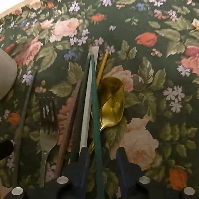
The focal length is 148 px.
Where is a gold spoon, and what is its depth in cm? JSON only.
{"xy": [112, 104], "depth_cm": 13.2}
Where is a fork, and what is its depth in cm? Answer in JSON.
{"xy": [48, 125], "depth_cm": 15.9}
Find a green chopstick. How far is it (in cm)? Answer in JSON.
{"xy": [97, 113], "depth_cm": 13.4}
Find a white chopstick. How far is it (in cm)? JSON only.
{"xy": [86, 106], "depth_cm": 14.3}
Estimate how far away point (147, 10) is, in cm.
17.2
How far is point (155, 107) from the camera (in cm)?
13.0
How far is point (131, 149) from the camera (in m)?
0.128
